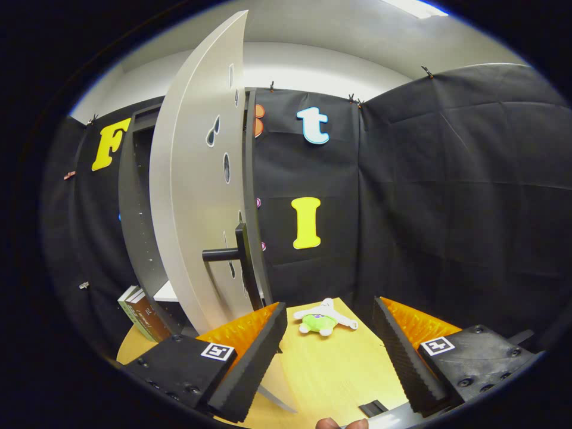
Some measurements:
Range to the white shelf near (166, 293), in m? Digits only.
0.471
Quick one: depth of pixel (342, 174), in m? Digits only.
1.036
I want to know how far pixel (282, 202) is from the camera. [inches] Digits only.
39.0
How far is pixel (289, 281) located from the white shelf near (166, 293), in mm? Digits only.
734
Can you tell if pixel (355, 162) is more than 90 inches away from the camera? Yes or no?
No
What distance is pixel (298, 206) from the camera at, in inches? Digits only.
39.8
